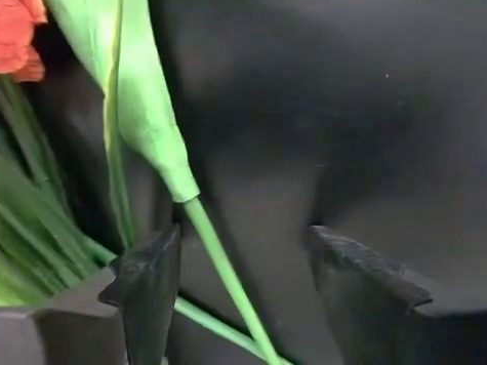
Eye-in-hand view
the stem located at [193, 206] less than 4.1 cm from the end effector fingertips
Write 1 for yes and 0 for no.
1

